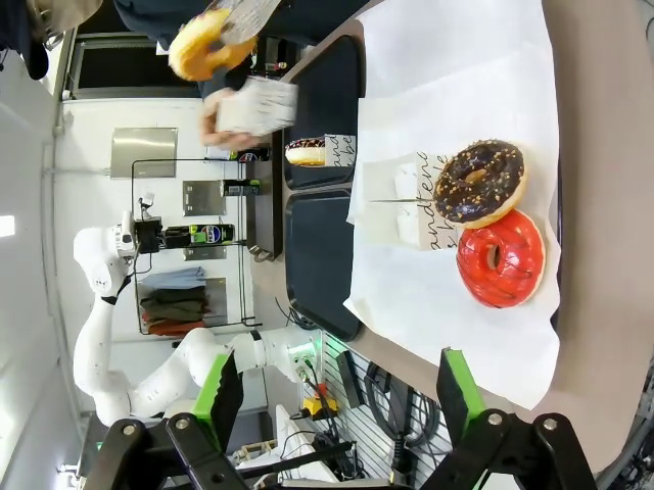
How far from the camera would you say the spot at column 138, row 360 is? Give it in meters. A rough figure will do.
3.53 m.
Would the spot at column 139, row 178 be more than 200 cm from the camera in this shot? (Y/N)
Y.
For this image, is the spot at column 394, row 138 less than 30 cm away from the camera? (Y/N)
N.
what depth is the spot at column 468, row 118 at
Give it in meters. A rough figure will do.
0.35 m.
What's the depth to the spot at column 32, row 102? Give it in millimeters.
2439 mm.
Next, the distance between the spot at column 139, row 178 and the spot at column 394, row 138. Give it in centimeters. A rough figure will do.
362 cm.
